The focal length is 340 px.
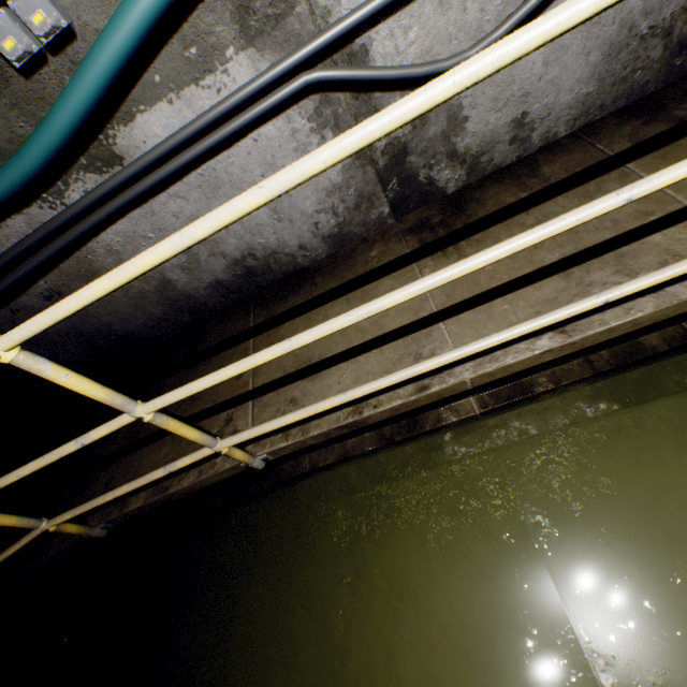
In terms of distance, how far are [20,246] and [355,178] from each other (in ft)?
6.82

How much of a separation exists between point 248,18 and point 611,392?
9.15 ft

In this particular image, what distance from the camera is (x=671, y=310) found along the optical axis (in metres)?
1.47

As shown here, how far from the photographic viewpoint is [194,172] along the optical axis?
2.04 meters

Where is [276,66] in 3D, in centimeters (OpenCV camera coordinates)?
(-32, -134, 166)

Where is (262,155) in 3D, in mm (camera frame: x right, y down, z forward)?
(-478, -1112, 2027)

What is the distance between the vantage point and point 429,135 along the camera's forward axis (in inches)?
82.5

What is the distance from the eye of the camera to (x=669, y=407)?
2.05 metres

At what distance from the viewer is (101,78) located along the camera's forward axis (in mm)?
1521

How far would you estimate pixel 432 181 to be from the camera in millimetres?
2328

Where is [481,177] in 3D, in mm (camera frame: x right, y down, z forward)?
(948, -1140, 2361)

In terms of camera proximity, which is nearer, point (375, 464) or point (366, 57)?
point (366, 57)

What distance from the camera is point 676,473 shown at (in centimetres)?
188

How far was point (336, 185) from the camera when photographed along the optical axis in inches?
88.2

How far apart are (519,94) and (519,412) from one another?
6.33ft

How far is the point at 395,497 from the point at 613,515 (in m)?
1.26

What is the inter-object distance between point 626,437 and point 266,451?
2132mm

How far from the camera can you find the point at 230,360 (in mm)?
2482

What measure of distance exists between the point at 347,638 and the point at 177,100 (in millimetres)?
3214

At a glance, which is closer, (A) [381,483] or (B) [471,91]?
(B) [471,91]

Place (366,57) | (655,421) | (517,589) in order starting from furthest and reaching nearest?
(655,421) > (517,589) > (366,57)

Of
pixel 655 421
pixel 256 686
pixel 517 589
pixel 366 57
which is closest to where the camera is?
pixel 366 57
